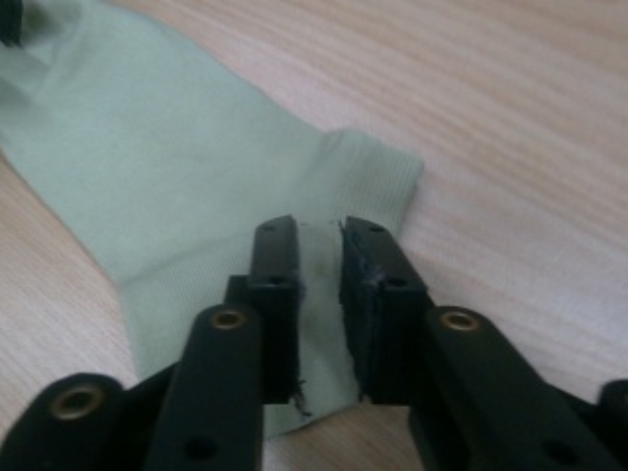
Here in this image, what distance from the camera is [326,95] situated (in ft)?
0.476

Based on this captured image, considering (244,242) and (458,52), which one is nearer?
(244,242)

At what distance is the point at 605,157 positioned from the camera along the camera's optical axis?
132mm

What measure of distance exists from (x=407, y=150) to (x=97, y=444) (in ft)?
0.378

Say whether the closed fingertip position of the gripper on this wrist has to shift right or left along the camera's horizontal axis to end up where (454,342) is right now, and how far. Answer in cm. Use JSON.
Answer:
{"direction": "right", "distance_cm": 2.2}

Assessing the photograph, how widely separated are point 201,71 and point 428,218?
0.094m

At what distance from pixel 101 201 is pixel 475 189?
117mm

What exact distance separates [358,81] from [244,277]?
0.296 ft

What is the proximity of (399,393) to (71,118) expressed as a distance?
14.2 centimetres

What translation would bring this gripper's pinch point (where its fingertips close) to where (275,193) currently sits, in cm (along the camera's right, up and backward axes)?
(-0.9, 1.8, -0.4)

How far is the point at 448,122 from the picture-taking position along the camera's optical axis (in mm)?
139

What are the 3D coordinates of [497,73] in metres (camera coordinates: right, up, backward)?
(0.059, 0.053, -0.144)

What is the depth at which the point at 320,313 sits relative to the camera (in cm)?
9.8

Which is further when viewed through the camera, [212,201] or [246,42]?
[246,42]

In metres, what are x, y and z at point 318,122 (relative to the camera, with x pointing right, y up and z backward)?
(0.001, 0.037, -0.142)

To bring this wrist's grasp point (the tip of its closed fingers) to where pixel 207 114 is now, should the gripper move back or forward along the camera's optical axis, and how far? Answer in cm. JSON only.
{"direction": "forward", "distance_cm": 2.6}

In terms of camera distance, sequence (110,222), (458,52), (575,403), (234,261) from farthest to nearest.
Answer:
(458,52)
(110,222)
(234,261)
(575,403)

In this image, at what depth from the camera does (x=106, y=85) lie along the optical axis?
149mm

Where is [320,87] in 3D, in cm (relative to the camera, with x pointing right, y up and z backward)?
(0.2, 5.1, -14.7)

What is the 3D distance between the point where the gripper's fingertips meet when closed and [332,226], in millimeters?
12

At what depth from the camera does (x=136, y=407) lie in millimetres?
59

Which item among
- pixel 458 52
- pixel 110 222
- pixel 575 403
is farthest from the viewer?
pixel 458 52

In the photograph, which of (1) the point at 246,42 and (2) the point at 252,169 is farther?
(1) the point at 246,42

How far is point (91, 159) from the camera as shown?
0.140 m

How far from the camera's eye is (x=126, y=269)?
116 mm

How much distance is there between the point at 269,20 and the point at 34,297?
0.127 meters

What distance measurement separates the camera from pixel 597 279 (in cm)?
11.9
